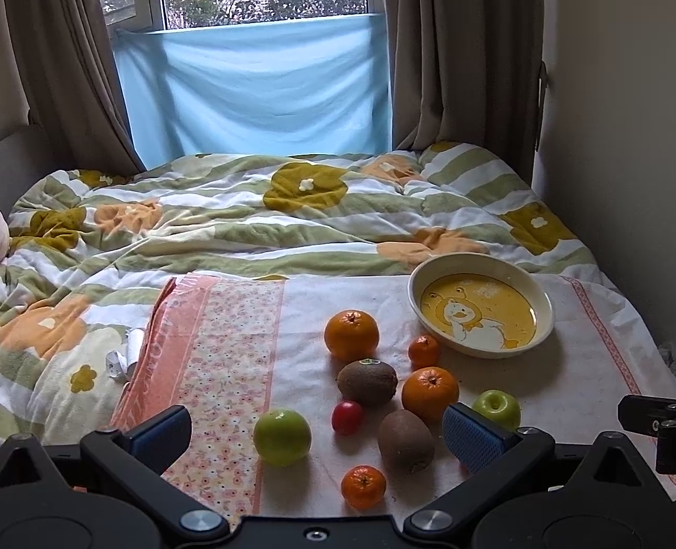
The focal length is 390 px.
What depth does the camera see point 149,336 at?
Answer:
Around 44.9 centimetres
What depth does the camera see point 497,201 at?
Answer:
Around 115.7 centimetres
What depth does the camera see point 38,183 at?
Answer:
Around 111.5 centimetres
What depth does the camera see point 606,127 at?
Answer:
Around 98.0 centimetres
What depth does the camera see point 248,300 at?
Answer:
Around 54.1 centimetres
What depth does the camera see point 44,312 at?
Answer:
Around 77.6 centimetres
